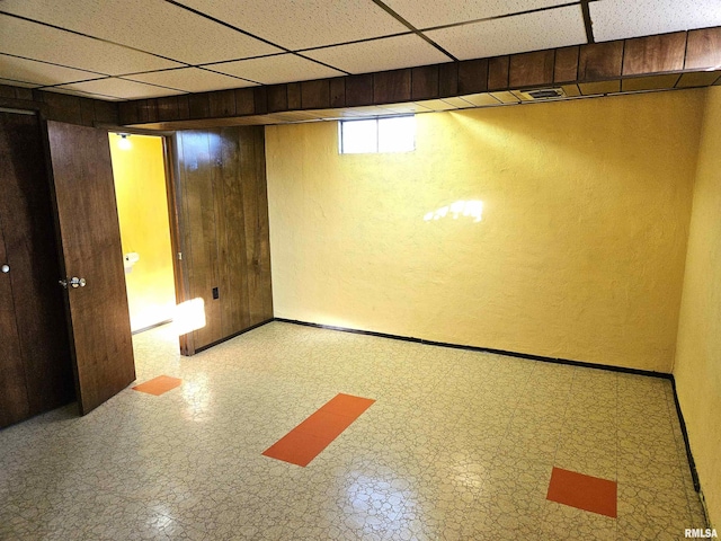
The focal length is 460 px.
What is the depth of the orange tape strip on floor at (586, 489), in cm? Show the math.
Edges: (548, 483), (617, 500)
True size ≈ 37.5 cm
Size in the image = √((617 - 548)² + (500 - 483)²) = 71 px
Distance = focal length × true size / size in the image = 460 × 37.5 / 71 = 243.0 cm
